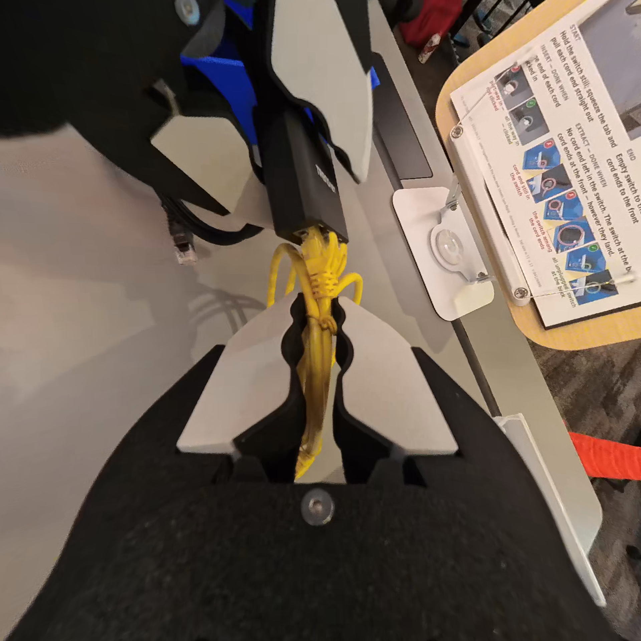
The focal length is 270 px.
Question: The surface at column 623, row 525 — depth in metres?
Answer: 1.72

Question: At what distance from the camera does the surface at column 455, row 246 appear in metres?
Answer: 0.46

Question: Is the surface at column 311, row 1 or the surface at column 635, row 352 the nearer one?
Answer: surface at column 311, row 1

